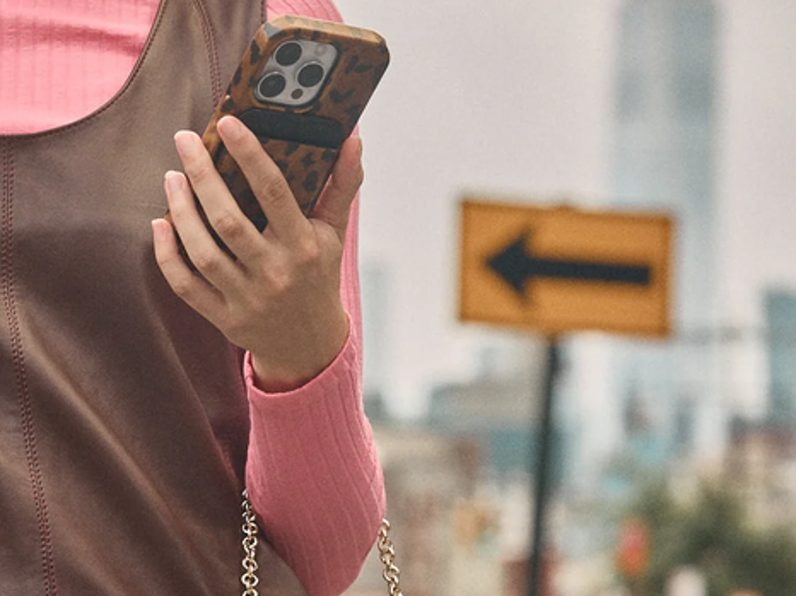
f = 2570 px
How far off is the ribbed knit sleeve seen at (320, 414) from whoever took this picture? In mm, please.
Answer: 1707
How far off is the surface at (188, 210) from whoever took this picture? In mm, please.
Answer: 1640
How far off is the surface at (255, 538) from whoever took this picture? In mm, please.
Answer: 1728
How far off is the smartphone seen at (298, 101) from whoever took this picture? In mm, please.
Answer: 1620
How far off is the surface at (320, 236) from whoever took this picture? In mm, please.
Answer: 1663
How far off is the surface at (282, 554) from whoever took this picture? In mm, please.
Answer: 1779
